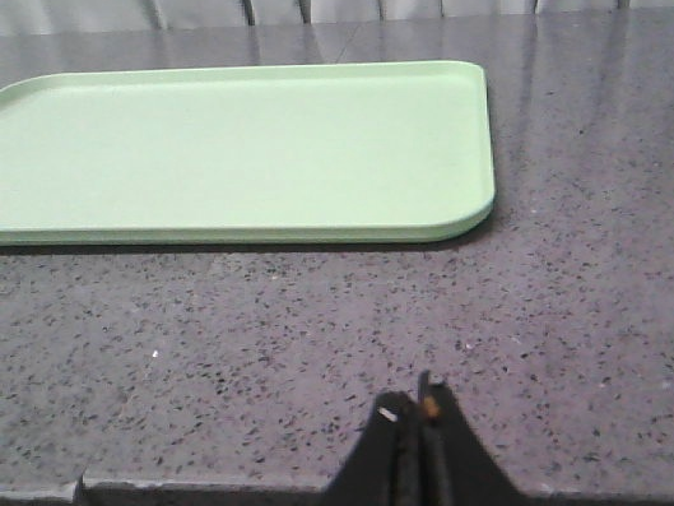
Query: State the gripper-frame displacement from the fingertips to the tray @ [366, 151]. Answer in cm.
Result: left: 2.8 centimeters, up: 0.3 centimeters and forward: 28.3 centimeters
